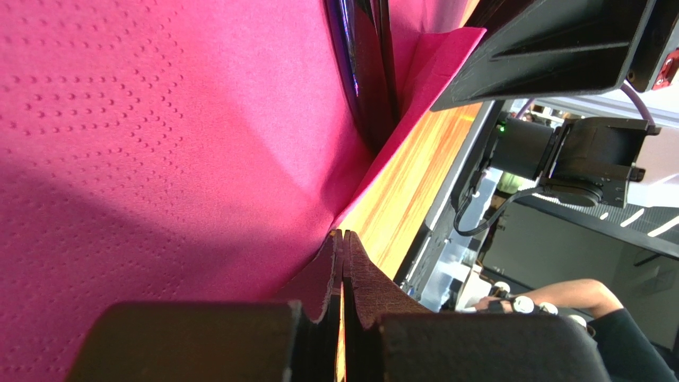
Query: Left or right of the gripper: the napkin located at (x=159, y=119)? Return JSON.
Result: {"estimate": "left"}
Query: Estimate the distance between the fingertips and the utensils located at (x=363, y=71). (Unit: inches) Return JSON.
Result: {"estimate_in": 3}
